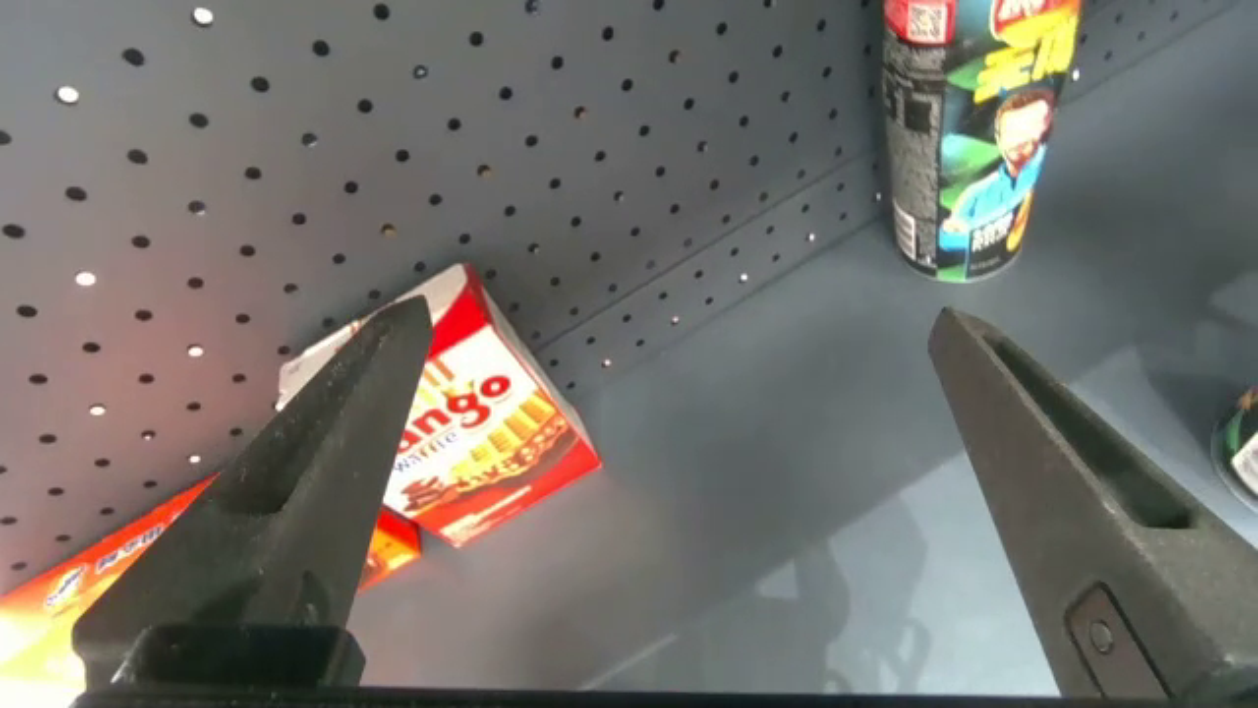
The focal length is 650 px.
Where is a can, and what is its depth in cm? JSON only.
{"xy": [975, 52], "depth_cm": 26.8}
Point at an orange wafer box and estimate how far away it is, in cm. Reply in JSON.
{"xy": [496, 449], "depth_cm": 33.0}
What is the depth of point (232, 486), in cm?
7.9
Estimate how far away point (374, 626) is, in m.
0.37
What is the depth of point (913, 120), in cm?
30.4
